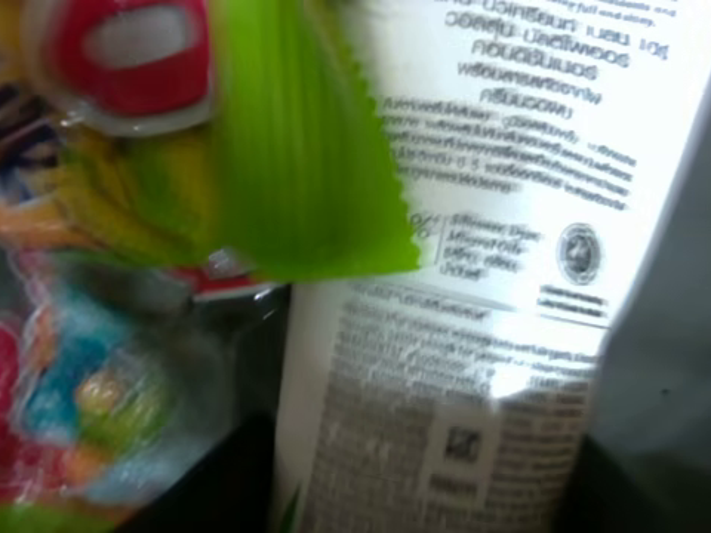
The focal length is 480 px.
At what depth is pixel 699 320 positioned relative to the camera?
0.100 metres

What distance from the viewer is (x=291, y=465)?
6.8cm

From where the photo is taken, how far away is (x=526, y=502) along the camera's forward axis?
0.199ft

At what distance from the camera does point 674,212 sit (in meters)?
0.097

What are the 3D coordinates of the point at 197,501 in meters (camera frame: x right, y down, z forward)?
(-0.020, 0.030, 0.063)

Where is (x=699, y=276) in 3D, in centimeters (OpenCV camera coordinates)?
(7.6, 0.2, 9.8)

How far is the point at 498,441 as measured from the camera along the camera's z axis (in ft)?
0.196

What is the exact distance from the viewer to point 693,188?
0.315 ft

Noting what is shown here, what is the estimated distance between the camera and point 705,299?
0.099 m

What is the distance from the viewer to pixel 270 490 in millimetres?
74

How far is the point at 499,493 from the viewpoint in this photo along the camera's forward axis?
6.0 cm

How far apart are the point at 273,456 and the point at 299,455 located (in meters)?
0.013

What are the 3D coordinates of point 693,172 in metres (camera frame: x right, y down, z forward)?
(0.072, -0.020, 0.095)
